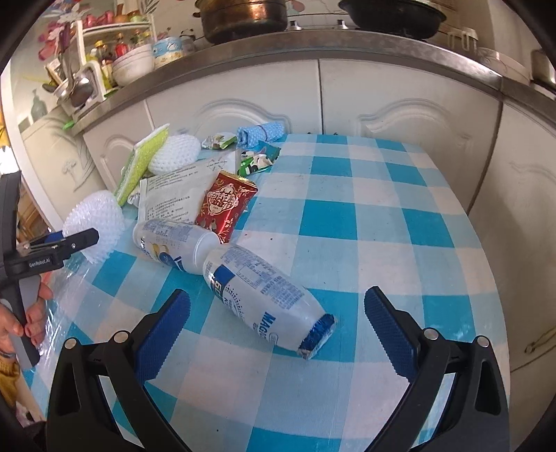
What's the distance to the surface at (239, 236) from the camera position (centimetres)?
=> 21
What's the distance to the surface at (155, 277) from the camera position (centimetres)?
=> 18
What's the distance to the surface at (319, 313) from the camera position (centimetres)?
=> 11
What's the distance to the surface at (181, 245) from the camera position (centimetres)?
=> 15
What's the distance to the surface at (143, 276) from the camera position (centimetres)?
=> 18
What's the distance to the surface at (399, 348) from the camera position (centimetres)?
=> 7
